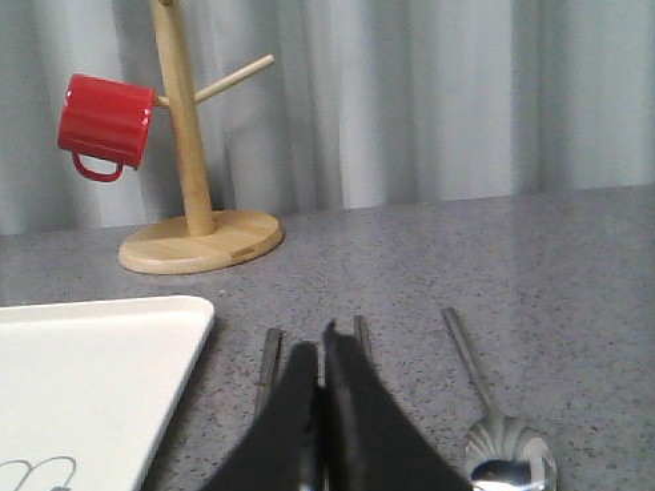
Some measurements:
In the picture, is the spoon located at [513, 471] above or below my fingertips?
below
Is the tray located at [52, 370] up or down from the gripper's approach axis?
down
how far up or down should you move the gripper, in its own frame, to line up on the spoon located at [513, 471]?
down by 5.0 in
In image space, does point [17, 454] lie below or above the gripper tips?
below
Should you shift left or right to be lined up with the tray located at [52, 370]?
left
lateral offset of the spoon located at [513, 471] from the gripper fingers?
right by 3.1 in
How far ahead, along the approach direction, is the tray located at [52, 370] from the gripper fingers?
9.5 in
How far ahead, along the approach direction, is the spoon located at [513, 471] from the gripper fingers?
4.7 in
